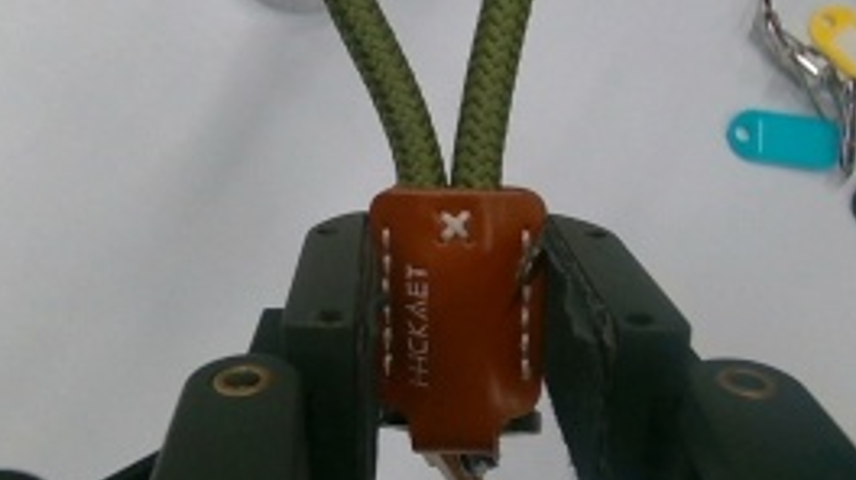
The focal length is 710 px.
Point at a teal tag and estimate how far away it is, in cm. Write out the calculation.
Position in the image: (773, 137)
Opposite edges: (727, 132), (836, 147)
Size in the image = sqrt((836 - 727)**2 + (147 - 132)**2) = 110 px
True size ~ 4.4 cm
Depth = focal length * true size / size in the image = 710 * 4.4 / 110 = 28.4 cm
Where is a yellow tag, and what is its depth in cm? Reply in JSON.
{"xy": [847, 40], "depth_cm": 29.4}
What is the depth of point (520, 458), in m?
0.257
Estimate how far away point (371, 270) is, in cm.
9.5
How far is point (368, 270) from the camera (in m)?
0.094
